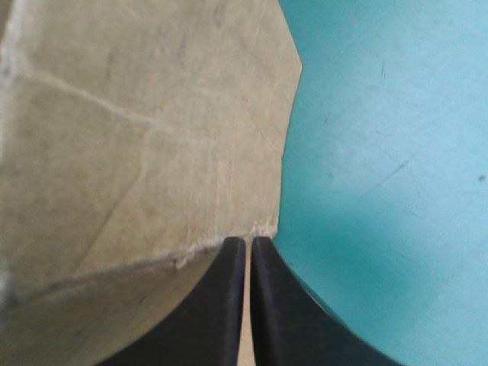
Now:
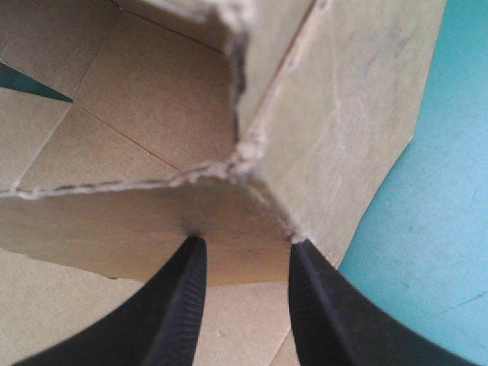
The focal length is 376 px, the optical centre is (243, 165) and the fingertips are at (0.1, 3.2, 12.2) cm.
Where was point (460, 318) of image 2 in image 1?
[386, 192]
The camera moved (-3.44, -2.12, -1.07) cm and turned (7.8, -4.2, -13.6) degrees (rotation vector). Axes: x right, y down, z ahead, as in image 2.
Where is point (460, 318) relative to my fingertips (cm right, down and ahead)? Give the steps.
Same point in image 1: (386, 192)
Lens distortion: small
Without the rotation = (386, 192) rotated by (-7.8, 4.2, 13.6) degrees = (405, 284)
Parallax in x = 405 − 460 = -55 px
Pixels from centre = 405 − 243 = 162 px
Depth = (focal length × move right − pixels from centre × move ahead) / parallax = (376 × (-3.44) − 162 × (-1.07)) / (-55) = (-1293.44 − (-173.34)) / (-55) = -1120.1 / (-55) = 20.4 cm
Right of the camera ≈ 11.6 cm
Down from the camera ≈ 8.2 cm
Offset = (right, down, depth) − fingertips = (11.6, 8.2, 20.4) − (0.1, 3.2, 12.2) = (11.5, 5.0, 8.2) cm
If I closed now, would that point be between the fingertips? no
